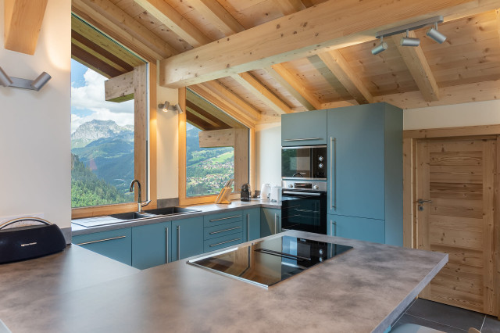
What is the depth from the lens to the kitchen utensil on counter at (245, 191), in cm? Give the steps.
Opposite edges: (245, 183), (245, 201)
Physical span across the line of sight ≈ 23.9 cm
Span in pixels = 201 − 183 = 18 px
Focal length ≈ 330 px
Depth = focal length × physical span ÷ span in pixels = 330 × 23.9 ÷ 18 = 438.2 cm
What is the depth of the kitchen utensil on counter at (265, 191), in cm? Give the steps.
Opposite edges: (266, 183), (264, 199)
Physical span across the line of sight ≈ 23.1 cm
Span in pixels = √((266 − 264)² + (199 − 183)²) = 16 px
Depth = focal length × physical span ÷ span in pixels = 330 × 23.1 ÷ 16 = 476.4 cm
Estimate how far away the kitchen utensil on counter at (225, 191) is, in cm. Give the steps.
Opposite edges: (231, 178), (227, 204)
Physical span across the line of sight ≈ 32.2 cm
Span in pixels = √((231 − 227)² + (204 − 178)²) = 26 px
Depth = focal length × physical span ÷ span in pixels = 330 × 32.2 ÷ 26 = 408.7 cm
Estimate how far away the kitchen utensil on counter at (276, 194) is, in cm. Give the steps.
Opposite edges: (276, 185), (276, 202)
Physical span across the line of sight ≈ 21.5 cm
Span in pixels = 202 − 185 = 17 px
Depth = focal length × physical span ÷ span in pixels = 330 × 21.5 ÷ 17 = 417.4 cm
